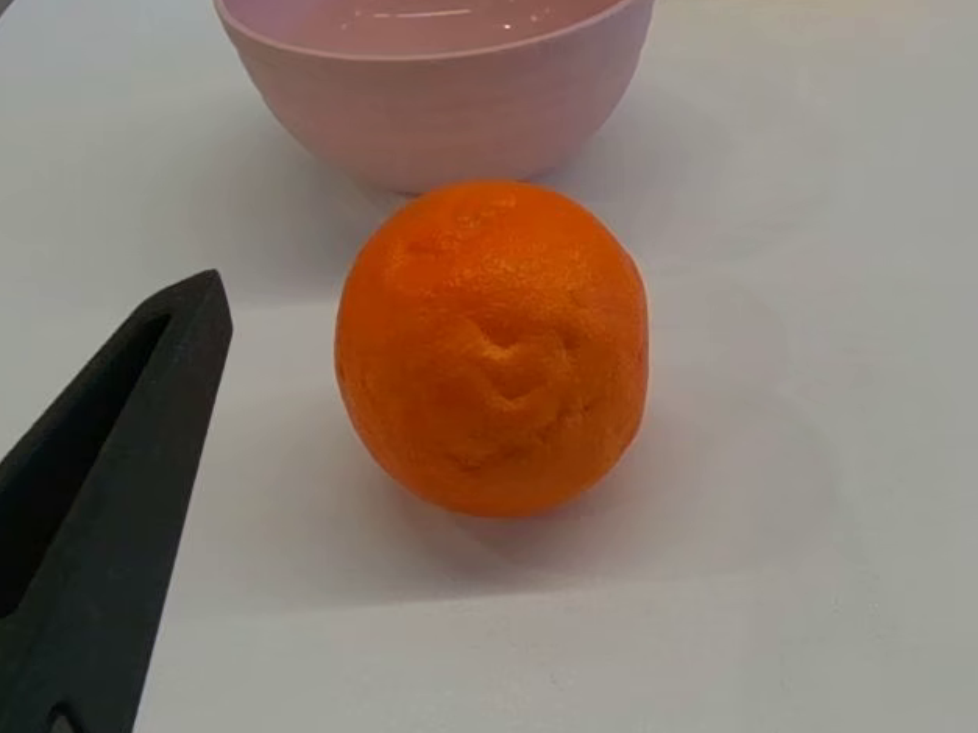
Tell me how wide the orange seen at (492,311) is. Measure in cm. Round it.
7
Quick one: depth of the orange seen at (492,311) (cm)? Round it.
21
